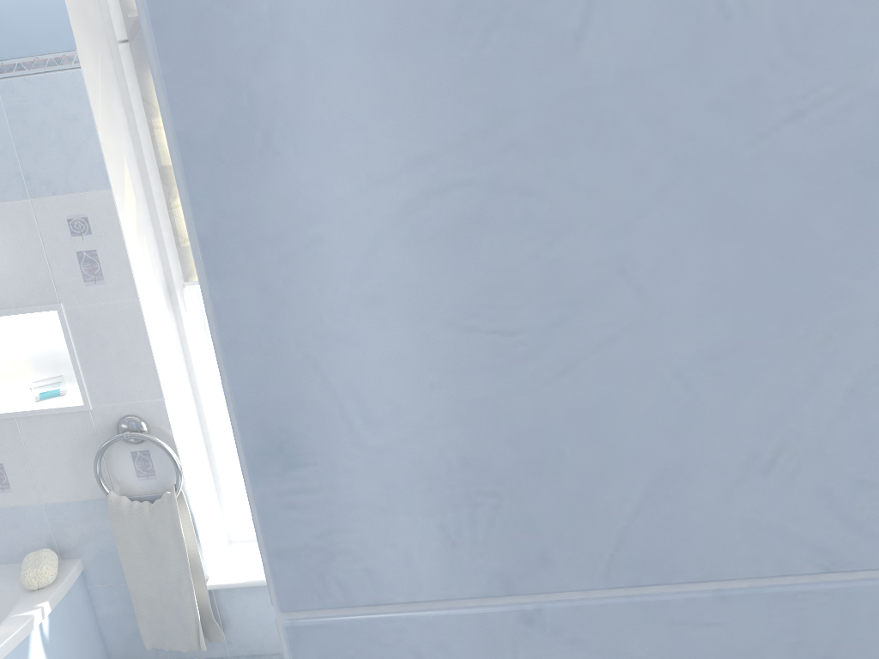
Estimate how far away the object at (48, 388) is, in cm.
254.8
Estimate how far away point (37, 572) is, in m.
2.475
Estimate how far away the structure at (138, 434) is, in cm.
246.1
